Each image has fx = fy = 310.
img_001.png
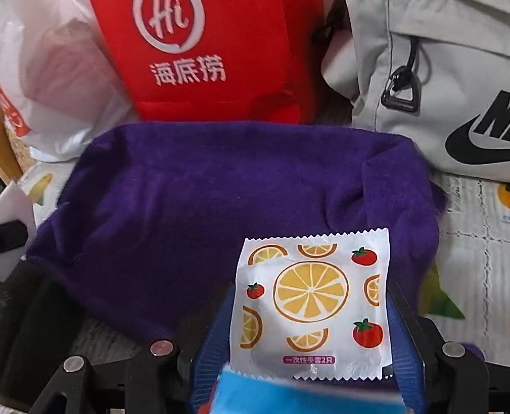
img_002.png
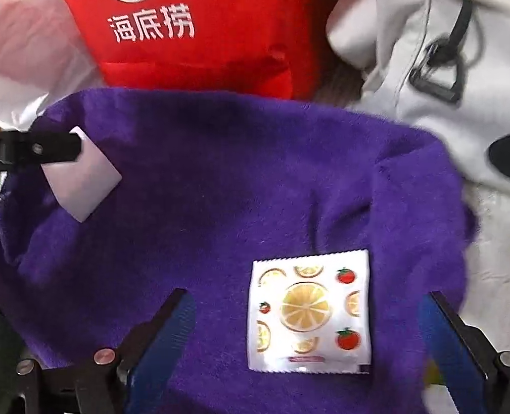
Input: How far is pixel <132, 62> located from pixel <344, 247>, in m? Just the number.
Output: 0.237
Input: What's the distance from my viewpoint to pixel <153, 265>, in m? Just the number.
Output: 0.188
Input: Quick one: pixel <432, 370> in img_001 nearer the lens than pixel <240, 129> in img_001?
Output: Yes.
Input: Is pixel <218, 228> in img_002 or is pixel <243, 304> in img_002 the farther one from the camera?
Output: pixel <218, 228> in img_002
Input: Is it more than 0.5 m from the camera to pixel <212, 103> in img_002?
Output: No.
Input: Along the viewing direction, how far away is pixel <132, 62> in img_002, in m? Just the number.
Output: 0.245
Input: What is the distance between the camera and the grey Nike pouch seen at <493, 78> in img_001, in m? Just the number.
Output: 0.166
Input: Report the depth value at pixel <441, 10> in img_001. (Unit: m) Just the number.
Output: 0.167
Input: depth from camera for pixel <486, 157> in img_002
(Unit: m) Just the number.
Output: 0.150
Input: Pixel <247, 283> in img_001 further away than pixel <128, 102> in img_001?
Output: No.
